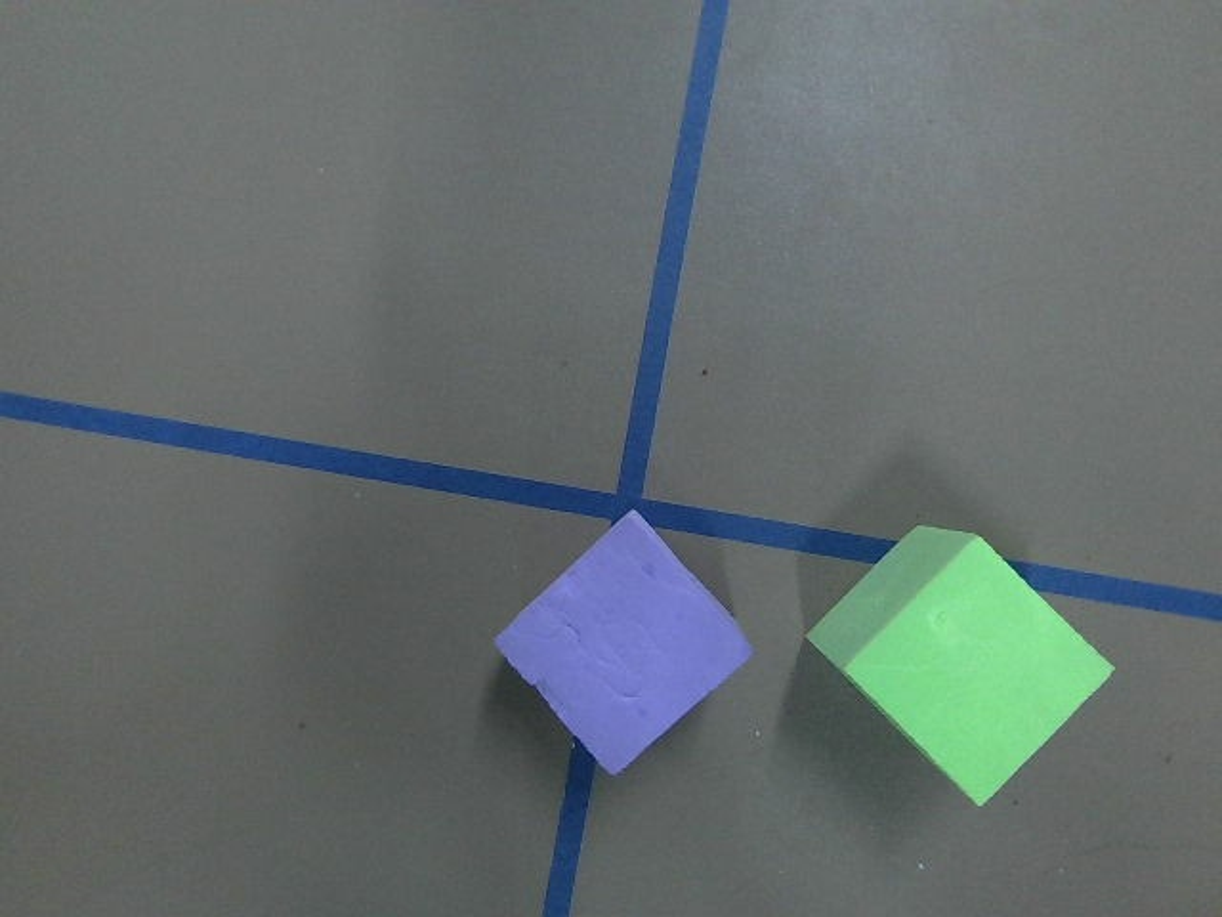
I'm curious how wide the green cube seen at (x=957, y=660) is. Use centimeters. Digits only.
7.9

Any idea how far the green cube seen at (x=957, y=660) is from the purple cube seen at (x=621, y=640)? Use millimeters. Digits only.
105

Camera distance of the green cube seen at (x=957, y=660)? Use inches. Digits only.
10.8

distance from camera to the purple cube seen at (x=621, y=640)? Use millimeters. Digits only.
281

